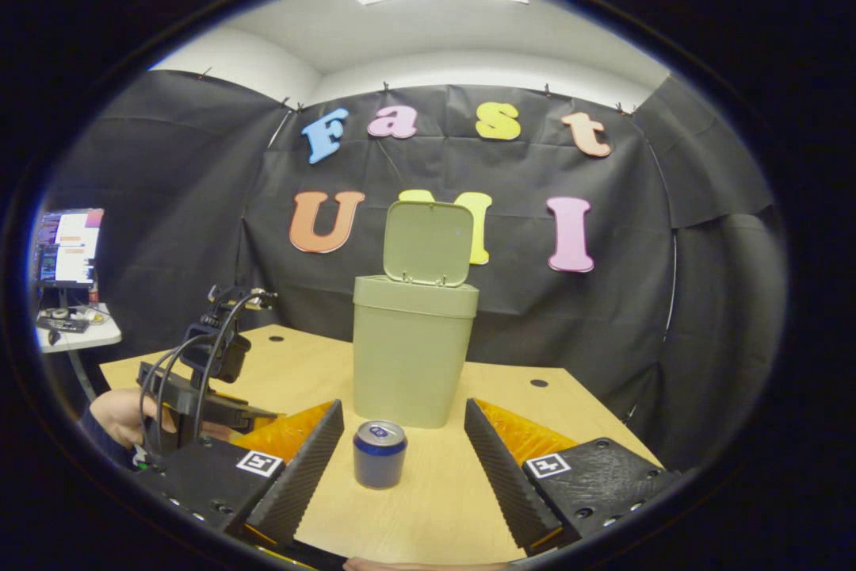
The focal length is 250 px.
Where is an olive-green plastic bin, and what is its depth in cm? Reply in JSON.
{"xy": [414, 302], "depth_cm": 37.9}
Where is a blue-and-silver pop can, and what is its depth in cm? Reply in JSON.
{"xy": [379, 438], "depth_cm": 24.4}
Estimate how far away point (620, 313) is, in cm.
66.5
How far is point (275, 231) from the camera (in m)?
0.946
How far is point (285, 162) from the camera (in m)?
0.965
